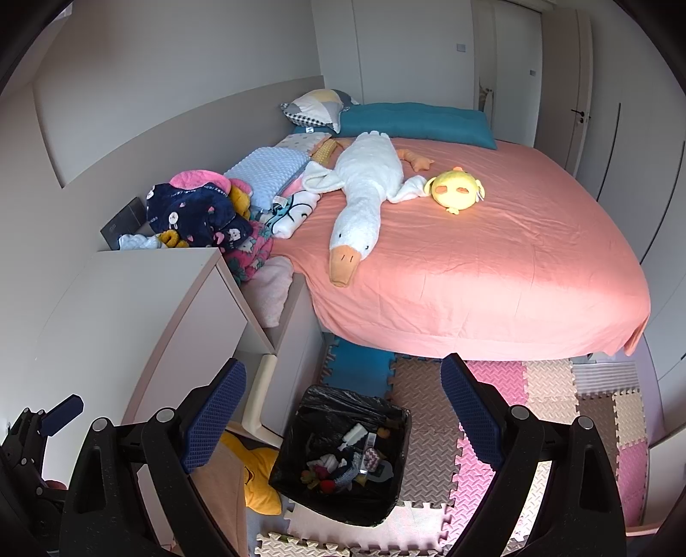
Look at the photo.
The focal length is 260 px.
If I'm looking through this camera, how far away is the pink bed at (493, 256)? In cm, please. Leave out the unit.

71.1

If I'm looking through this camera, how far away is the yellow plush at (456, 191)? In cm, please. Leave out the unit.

83.7

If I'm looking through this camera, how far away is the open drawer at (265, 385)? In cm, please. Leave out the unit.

55.9

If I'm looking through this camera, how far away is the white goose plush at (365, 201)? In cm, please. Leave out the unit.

78.4

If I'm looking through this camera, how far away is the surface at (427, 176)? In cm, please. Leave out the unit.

105.6

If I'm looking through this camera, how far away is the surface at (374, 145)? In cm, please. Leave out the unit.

97.2

